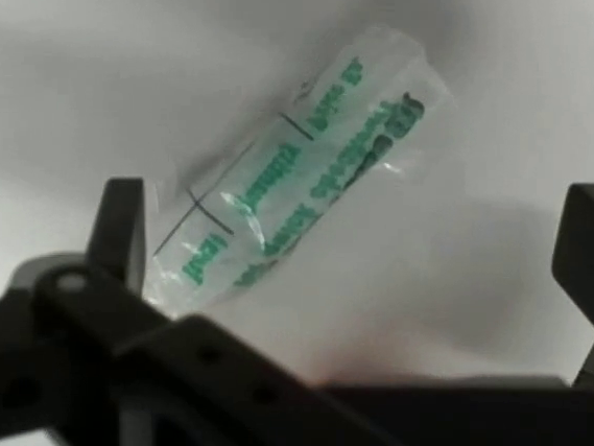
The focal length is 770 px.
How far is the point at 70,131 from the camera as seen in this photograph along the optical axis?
0.201 meters

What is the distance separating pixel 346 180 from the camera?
22.6 cm

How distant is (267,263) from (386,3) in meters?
0.082

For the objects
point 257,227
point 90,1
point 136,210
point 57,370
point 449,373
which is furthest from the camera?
point 449,373

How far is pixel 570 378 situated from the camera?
0.913ft

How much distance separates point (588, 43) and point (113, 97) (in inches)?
5.67

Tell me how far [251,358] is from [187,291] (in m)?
0.133

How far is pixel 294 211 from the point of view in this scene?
0.737ft

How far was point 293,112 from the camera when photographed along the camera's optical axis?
21.8 cm

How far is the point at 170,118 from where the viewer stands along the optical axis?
0.684ft

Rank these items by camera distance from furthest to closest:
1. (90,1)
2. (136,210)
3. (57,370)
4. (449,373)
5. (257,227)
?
(449,373)
(257,227)
(90,1)
(136,210)
(57,370)

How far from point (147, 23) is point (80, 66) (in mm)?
21

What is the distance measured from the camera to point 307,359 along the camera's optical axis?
24.4 cm

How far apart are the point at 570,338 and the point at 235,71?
148 millimetres

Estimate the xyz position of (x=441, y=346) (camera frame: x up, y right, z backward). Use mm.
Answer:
(-39, 46, -258)

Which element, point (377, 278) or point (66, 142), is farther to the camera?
point (377, 278)

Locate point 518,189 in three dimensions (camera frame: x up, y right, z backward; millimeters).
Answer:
(11, 68, -249)

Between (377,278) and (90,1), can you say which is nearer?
(90,1)

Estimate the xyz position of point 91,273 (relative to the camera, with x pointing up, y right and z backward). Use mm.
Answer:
(-8, -31, -115)

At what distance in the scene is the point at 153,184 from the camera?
213 mm

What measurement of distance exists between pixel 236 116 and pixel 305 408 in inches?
5.58

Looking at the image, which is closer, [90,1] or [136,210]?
[136,210]

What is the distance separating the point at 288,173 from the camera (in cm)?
22.1
